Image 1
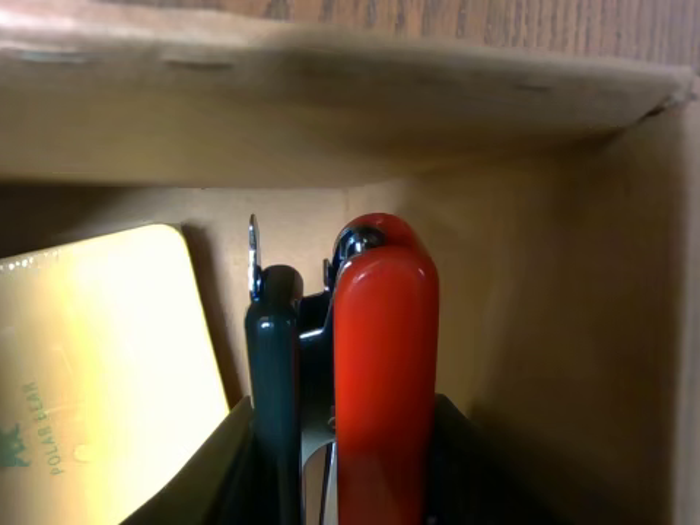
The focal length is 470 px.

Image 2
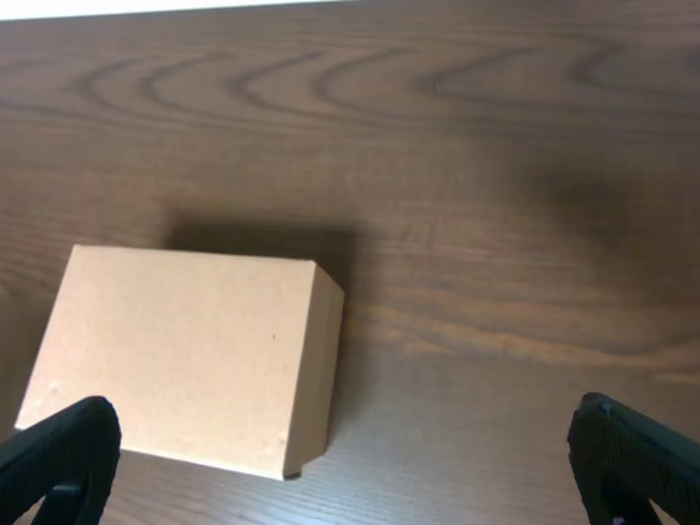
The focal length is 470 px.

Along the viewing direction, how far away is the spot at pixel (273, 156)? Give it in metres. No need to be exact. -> 0.46 meters
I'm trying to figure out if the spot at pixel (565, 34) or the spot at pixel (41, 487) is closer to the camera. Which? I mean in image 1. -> the spot at pixel (41, 487)
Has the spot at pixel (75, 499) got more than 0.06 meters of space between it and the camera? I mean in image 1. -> yes
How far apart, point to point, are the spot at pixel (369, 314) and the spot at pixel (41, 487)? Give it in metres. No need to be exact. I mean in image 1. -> 0.10 meters
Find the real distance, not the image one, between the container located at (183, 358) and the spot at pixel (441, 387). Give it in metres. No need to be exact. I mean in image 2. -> 0.19 meters
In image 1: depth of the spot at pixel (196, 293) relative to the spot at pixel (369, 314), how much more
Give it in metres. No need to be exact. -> 0.06 meters
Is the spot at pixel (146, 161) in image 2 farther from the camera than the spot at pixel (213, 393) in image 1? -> yes
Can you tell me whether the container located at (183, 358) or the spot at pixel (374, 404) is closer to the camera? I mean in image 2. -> the container located at (183, 358)
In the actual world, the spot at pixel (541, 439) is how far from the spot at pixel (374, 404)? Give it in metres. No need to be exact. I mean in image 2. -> 0.13 meters
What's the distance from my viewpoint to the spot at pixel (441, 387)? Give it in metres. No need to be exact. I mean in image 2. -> 0.37 meters
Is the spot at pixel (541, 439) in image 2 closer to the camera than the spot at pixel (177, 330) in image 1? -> no
